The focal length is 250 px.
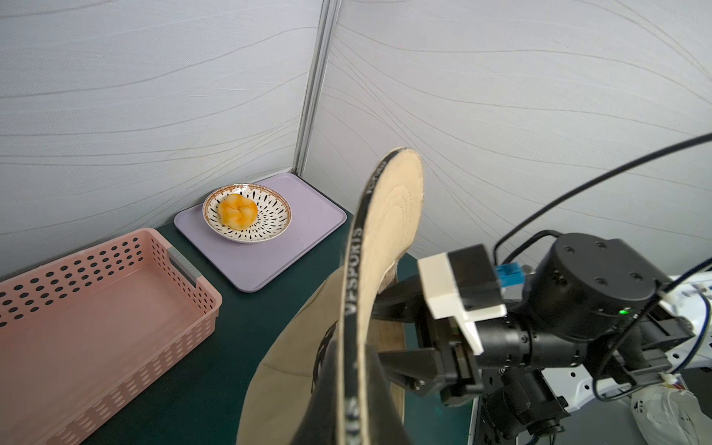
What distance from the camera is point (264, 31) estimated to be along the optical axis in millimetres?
549

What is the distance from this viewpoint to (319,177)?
35.30 inches

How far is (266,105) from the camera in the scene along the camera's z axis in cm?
66.2

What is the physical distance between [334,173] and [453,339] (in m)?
0.709

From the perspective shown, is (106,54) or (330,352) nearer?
(330,352)

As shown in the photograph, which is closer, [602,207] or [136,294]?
[136,294]

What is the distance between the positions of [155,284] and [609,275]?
0.612m

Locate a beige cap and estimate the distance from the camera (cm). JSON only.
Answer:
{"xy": [354, 278], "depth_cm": 7.6}

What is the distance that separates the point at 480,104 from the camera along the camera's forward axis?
0.570 metres

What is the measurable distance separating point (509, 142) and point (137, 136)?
2.482ft

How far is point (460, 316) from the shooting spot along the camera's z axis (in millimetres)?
183

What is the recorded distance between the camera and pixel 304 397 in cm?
14.3

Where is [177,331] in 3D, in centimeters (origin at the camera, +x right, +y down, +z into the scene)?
(-28.9, 18.1, 41.4)

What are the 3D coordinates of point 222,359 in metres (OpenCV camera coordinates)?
(-0.212, 0.222, 0.409)

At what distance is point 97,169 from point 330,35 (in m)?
0.602

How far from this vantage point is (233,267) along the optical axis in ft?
1.731

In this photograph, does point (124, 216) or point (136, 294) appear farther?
point (124, 216)

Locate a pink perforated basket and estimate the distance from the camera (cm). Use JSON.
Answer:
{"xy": [96, 308], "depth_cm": 40.0}

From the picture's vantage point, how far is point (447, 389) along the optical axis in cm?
19.3
